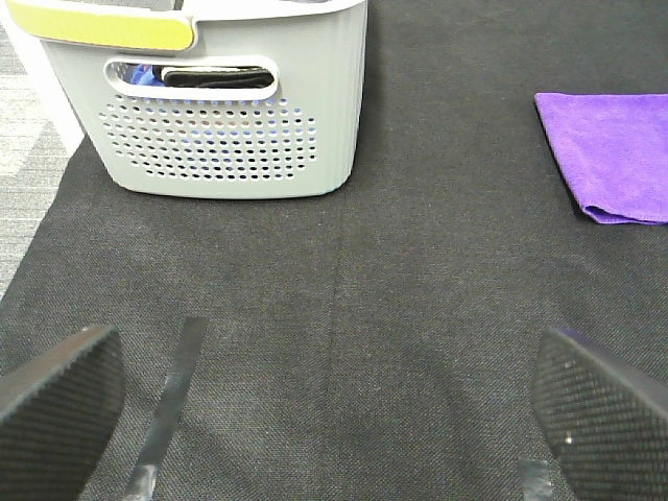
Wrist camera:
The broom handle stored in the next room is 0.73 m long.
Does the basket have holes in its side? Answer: Yes, the side of the basket has rows of small holes.
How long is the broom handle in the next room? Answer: The broom handle is 0.73 m long.
Which would the camera see as farther away: the towel @ (x=611, y=157) or the surface at (x=313, y=70)? Answer in a sentence. Answer: Comparing how far the towel @ (x=611, y=157) and the surface at (x=313, y=70) are from the camera, the farther is the towel @ (x=611, y=157).
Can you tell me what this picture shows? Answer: It shows a dark fabric-covered surface with a light grey plastic basket at the upper left, a folded cloth at the right, and ribbed gripper fingers at the lower edges.
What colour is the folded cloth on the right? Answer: The folded cloth is purple.
